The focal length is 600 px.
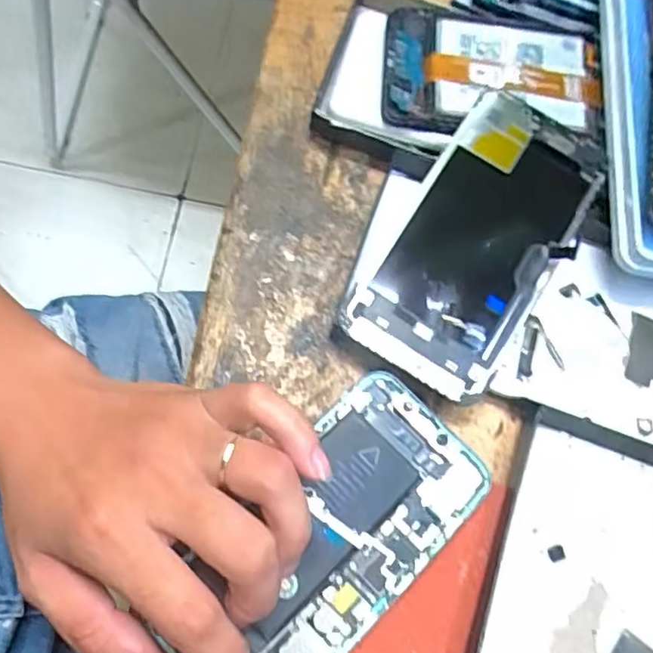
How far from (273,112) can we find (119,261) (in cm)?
81.5

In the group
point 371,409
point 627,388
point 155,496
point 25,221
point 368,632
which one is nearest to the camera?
point 155,496

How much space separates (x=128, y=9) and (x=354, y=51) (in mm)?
559

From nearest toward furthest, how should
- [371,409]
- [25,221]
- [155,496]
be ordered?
[155,496] → [371,409] → [25,221]

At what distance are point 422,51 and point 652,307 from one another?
17.4 centimetres

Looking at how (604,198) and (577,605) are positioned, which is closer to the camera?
(577,605)

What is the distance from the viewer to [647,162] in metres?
0.296

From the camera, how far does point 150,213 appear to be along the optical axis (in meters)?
1.066

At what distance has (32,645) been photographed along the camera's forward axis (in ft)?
1.182

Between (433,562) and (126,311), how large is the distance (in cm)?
33.1

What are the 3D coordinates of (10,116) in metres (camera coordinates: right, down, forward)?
(-0.569, -0.370, 1.061)

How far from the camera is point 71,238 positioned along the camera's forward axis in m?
1.052

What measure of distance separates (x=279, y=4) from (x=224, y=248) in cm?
15.0

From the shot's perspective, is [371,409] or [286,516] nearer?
[286,516]

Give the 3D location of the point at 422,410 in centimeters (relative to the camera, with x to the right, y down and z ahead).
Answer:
(4.2, 3.9, 27.3)

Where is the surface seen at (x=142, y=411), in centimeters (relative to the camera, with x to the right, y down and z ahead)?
(-7.5, 3.5, 23.4)

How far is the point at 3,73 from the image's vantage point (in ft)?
3.475

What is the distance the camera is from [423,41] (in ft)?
1.059

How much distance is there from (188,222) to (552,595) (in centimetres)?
94.1

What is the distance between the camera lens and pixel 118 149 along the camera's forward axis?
3.510 ft

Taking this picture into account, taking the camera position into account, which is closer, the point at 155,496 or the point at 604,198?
the point at 155,496

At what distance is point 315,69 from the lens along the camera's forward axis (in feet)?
1.121

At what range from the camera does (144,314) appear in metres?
0.482
